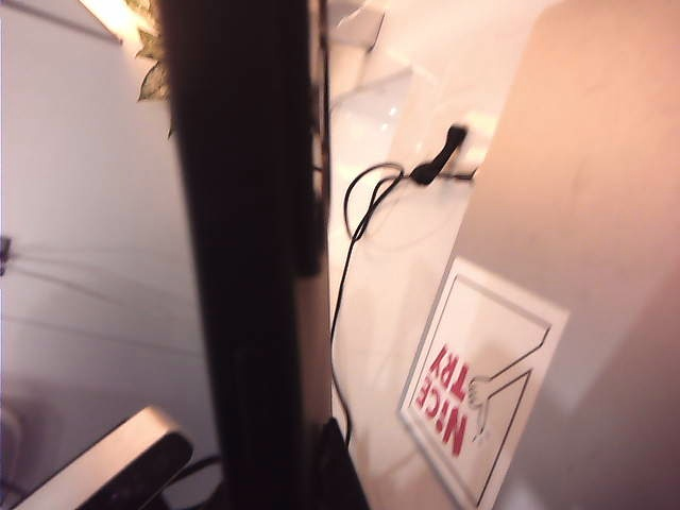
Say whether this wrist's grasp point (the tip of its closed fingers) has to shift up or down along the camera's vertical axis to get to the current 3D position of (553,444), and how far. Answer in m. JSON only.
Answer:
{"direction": "down", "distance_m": 0.028}

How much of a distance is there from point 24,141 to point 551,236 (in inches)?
35.58

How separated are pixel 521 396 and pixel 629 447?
4.9 cm

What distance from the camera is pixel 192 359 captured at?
41.88 inches

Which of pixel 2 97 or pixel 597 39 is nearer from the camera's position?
pixel 597 39

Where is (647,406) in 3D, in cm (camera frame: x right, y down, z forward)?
(8.5, 4.3, 13.7)

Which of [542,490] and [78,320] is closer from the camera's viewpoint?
[542,490]

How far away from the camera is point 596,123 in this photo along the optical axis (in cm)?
18.6

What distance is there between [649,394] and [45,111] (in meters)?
0.94

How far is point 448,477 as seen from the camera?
3.16 inches

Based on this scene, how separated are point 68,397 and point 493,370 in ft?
3.37

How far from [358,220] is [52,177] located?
0.64 m

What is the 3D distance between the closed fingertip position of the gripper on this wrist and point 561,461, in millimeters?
108

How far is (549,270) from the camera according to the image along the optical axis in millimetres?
190

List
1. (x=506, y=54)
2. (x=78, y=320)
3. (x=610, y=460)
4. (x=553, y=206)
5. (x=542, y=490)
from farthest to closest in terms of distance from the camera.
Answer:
1. (x=78, y=320)
2. (x=506, y=54)
3. (x=553, y=206)
4. (x=542, y=490)
5. (x=610, y=460)

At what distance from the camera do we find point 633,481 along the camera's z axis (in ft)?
0.44

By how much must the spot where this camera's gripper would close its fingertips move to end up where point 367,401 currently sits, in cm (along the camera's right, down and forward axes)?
(2.5, 7.5, 27.2)

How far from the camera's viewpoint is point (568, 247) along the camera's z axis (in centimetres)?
18.3

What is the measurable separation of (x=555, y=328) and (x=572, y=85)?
0.343 feet

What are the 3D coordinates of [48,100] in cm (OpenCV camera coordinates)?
(-50.0, -25.7, 81.5)

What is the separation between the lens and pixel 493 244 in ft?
0.76

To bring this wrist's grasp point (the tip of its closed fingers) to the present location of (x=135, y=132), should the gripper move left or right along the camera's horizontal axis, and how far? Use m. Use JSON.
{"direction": "left", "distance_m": 0.372}

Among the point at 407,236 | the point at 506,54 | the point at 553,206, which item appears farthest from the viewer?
the point at 407,236

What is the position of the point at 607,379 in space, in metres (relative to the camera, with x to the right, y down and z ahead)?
(0.082, 0.040, 0.152)

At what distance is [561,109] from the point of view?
20.8 centimetres

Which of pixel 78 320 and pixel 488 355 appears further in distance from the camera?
pixel 78 320

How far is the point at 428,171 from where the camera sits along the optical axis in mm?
357
